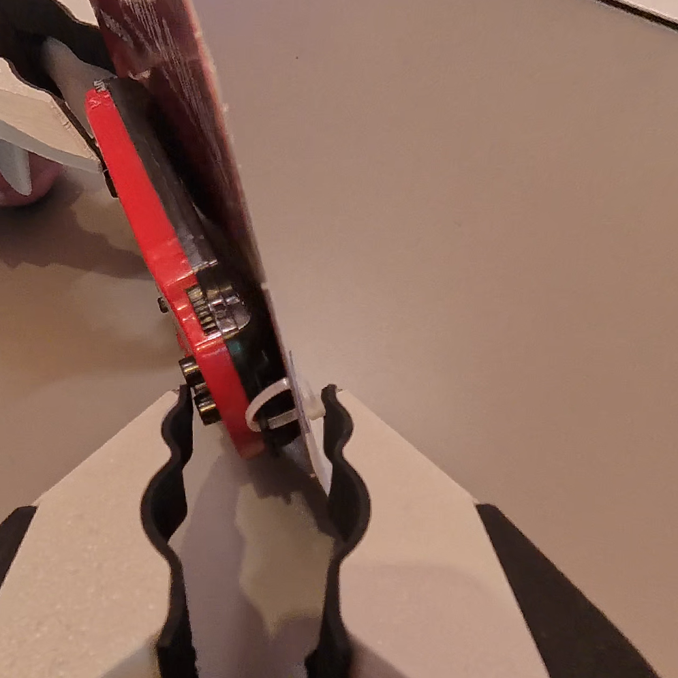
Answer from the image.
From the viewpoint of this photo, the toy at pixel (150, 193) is 15.4 cm away.
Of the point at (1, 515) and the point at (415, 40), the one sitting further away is the point at (415, 40).
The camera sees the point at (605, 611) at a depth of 15.4 cm.
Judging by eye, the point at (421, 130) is 30.0 cm from the camera.
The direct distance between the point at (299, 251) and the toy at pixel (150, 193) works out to 11.3 cm.
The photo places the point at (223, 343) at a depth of 13.1 cm.
